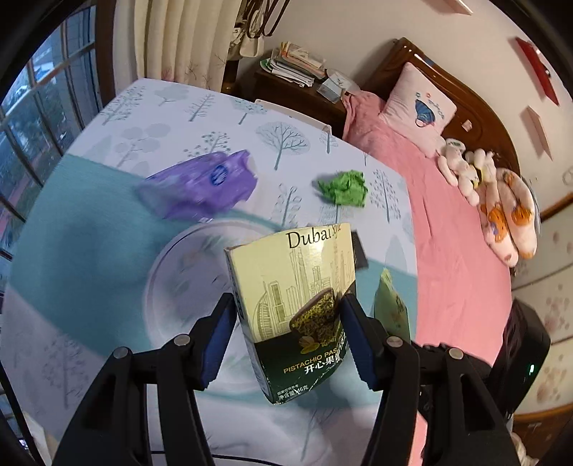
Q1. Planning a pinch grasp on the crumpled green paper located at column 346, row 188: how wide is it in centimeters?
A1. Close to 5.2 centimetres.

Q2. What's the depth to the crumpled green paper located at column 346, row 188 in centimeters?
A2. It's 31.4 centimetres away.

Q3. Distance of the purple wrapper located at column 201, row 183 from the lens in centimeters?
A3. It's about 20.5 centimetres away.

